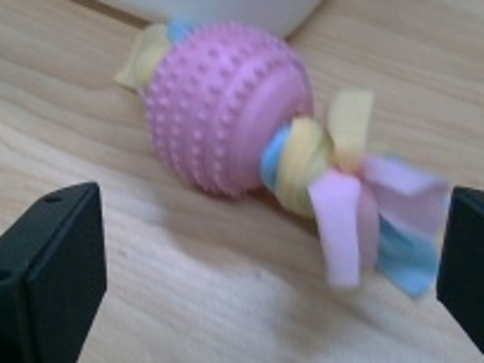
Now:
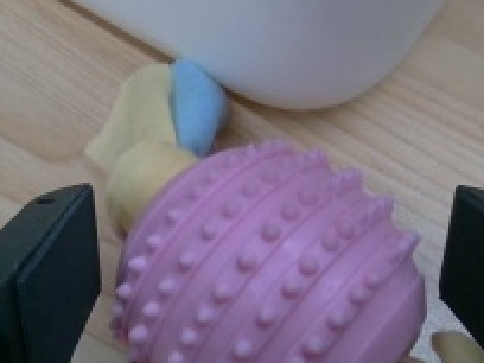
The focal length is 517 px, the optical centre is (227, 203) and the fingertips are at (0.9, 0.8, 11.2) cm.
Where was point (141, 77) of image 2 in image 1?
[147, 32]
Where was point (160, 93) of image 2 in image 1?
[161, 33]
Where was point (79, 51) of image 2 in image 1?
[104, 32]
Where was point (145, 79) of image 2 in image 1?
[151, 33]
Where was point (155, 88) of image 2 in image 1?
[157, 32]
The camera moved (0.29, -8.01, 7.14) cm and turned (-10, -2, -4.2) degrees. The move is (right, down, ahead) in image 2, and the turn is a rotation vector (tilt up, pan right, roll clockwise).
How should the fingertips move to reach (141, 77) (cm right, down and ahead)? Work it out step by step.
Match in image 1: (147, 32)
Lens distortion: small
Corrected for the turn = (147, 32) rotated by (10, 2, 4.2) degrees = (177, -80)
Disparity in y = -80 - 77 = -157 px
Pixels from centre = -80 - 203 = -283 px
Depth = (focal length * move down - pixels from centre * move ahead) / disparity = (517 * (-8.01) - (-283) * 7.14) / (-157) = (-4141.17 - (-2020.62)) / (-157) = -2120.55 / (-157) = 13.5 cm
Right of the camera = (x - centre x) * depth / focal length = (141 - 227) * 13.5 / 517 = -2.2 cm
Down from the camera = (y - centre y) * depth / focal length = (77 - 203) * 13.5 / 517 = -3.3 cm
Offset = (right, down, depth) - fingertips = (-2.2, -3.3, 13.5) - (0.9, 0.8, 11.2) = (-3.1, -4.1, 2.3) cm
Would the fingertips close on that exact spot? no
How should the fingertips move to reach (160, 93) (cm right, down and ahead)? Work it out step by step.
Match in image 1: (161, 33)
Lens distortion: small
Corrected for the turn = (161, 33) rotated by (10, 2, 4.2) degrees = (192, -78)
Disparity in y = -78 - 93 = -171 px
Pixels from centre = -78 - 203 = -281 px
Depth = (focal length * move down - pixels from centre * move ahead) / disparity = (517 * (-8.01) - (-281) * 7.14) / (-171) = (-4141.17 - (-2006.34)) / (-171) = -2134.83 / (-171) = 12.5 cm
Right of the camera = (x - centre x) * depth / focal length = (160 - 227) * 12.5 / 517 = -1.6 cm
Down from the camera = (y - centre y) * depth / focal length = (93 - 203) * 12.5 / 517 = -2.7 cm
Offset = (right, down, depth) - fingertips = (-1.6, -2.7, 12.5) - (0.9, 0.8, 11.2) = (-2.5, -3.5, 1.3) cm
Would the fingertips close on that exact spot? no
